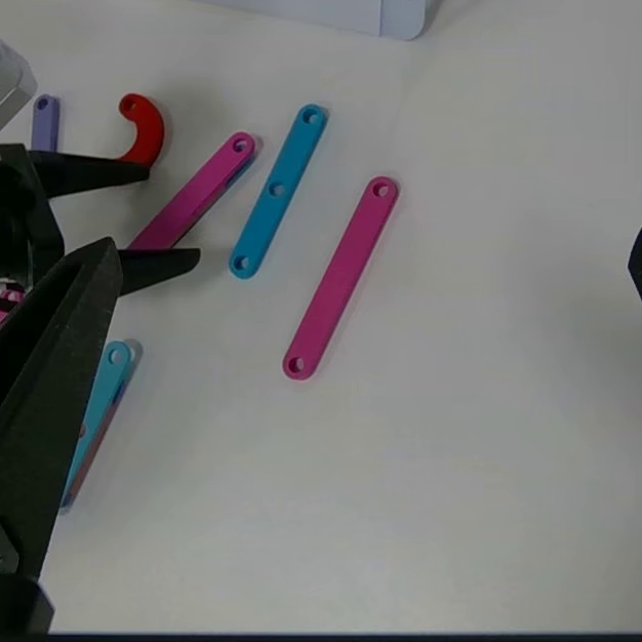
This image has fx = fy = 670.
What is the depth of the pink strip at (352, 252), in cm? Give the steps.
True size ≈ 13.1 cm
Opposite edges: (292, 379), (389, 177)
Size in the image = sqrt((389 - 292)^2 + (379 - 177)^2) = 224 px
Distance from the camera = focal length * true size / size in the image = 670 * 13.1 / 224 = 39.2 cm
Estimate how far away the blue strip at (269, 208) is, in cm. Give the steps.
True size ≈ 12.0 cm
Opposite edges: (238, 276), (318, 106)
Size in the image = sqrt((318 - 238)^2 + (276 - 106)^2) = 188 px
Distance from the camera = focal length * true size / size in the image = 670 * 12.0 / 188 = 42.8 cm
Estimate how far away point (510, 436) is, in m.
0.341
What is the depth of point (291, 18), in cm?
45.4
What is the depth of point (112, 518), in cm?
40.5
